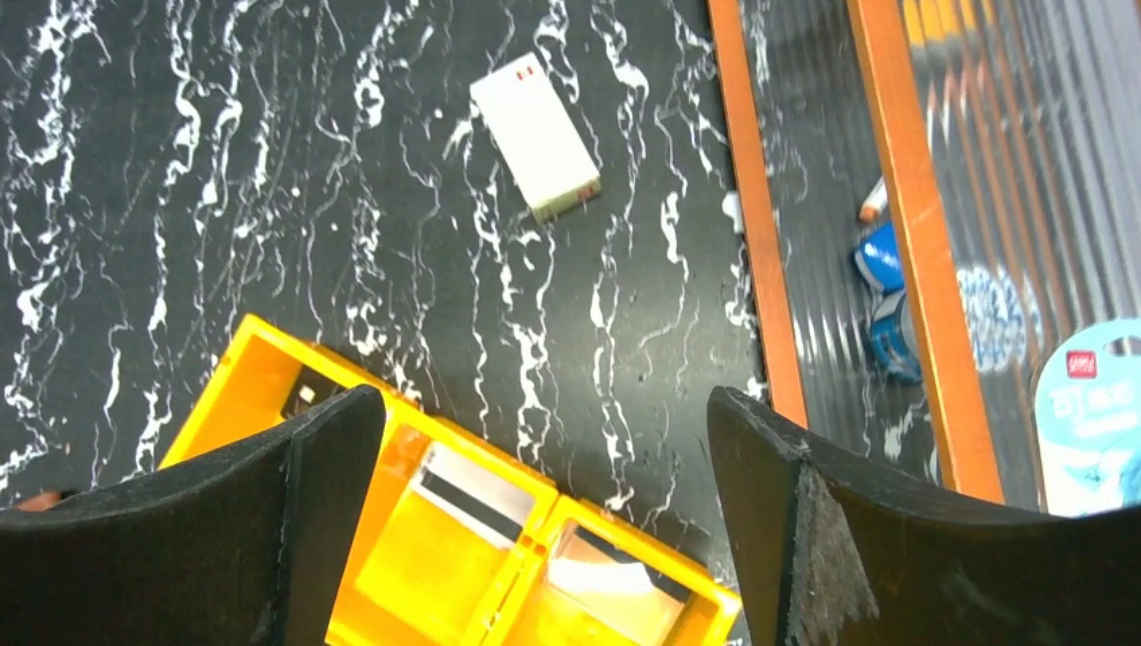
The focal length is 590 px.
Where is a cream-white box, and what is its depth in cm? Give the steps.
Pixel: (536, 135)
Endpoints: (499, 69), (572, 206)
Apparent size = sqrt((572 - 499)^2 + (206 - 69)^2) = 155 px
Actual size: about 11.7 cm
Depth = focal length * actual size / apparent size = 590 * 11.7 / 155 = 44.5 cm
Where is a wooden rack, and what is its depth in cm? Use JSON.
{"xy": [755, 229], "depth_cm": 40.6}
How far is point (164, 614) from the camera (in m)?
0.070
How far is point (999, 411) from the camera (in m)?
0.253
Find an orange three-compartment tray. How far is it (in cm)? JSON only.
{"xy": [249, 364], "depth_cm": 39.9}
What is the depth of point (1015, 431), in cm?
25.0
